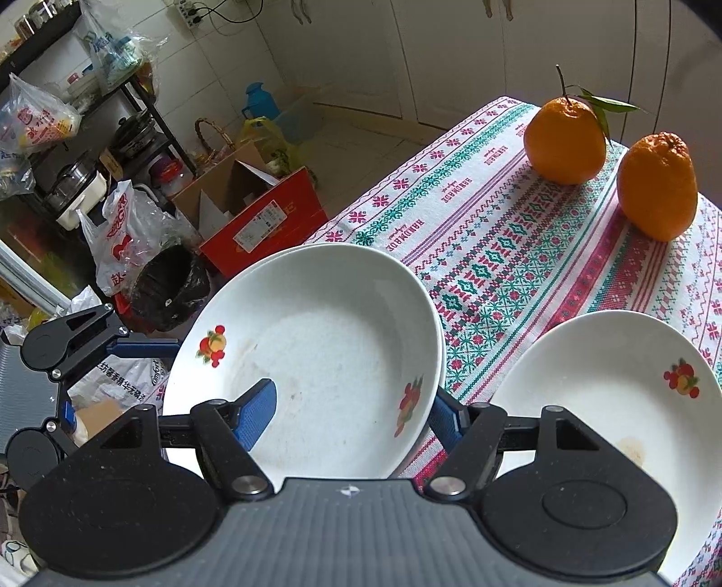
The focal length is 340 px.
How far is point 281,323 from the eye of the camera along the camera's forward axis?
212 mm

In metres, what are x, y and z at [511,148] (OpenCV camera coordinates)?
(0.165, -0.165, 0.286)

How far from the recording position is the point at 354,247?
0.626ft

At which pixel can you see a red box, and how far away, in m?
(266, 221), 0.742 m

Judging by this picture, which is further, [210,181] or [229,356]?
[210,181]

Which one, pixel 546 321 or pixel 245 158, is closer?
pixel 546 321

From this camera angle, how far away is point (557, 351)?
0.16 meters

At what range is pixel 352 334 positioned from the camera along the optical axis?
0.617ft

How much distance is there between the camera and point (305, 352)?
0.643ft

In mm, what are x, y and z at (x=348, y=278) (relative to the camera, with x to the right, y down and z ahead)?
(-1, -19, 196)

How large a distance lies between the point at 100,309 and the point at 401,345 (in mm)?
219

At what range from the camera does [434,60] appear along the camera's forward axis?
831mm

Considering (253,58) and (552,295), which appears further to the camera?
(253,58)

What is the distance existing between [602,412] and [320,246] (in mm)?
205

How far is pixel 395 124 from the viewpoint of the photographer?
121.7cm

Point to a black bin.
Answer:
[171,289]

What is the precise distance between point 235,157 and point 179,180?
0.46 metres

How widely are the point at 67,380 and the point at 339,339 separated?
18.7 cm

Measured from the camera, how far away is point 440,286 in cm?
23.2

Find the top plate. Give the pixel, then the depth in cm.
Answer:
(324,352), 19.1 cm
